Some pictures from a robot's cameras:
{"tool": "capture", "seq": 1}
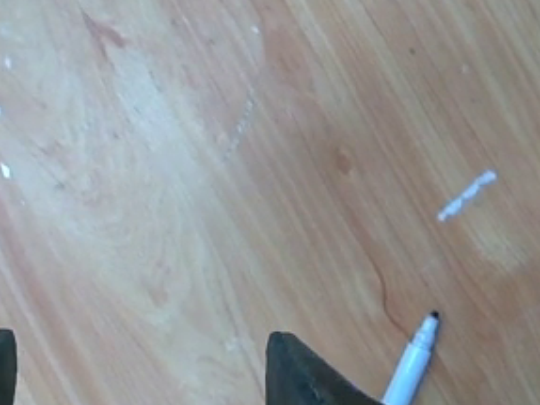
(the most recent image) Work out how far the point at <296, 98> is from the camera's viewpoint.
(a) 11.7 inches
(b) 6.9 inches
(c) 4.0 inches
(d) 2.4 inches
a
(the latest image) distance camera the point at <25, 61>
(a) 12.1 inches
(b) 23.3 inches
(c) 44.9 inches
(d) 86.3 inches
a
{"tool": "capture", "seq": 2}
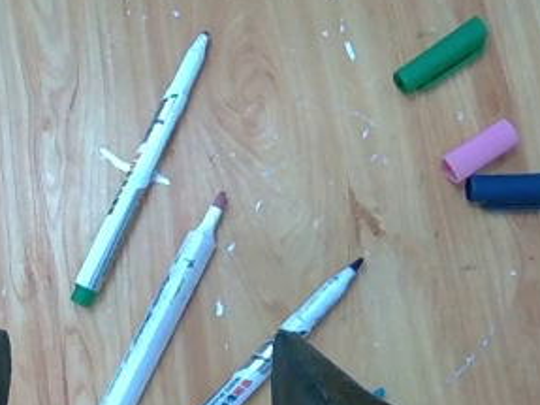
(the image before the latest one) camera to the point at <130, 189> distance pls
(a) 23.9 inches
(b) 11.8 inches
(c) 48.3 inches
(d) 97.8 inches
b
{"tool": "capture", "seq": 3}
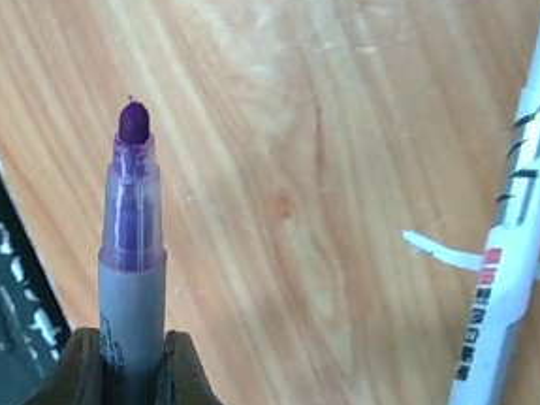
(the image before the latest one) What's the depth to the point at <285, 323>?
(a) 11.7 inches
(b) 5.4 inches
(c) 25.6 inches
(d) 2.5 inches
a
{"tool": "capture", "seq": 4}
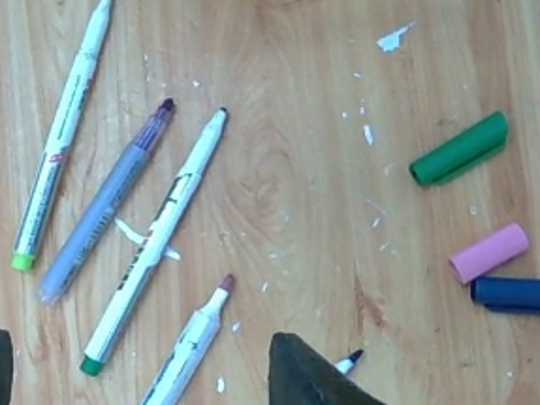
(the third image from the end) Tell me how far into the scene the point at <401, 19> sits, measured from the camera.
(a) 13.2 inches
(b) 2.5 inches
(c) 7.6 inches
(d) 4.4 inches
a
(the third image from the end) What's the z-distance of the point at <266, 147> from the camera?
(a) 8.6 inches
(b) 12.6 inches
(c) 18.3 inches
b
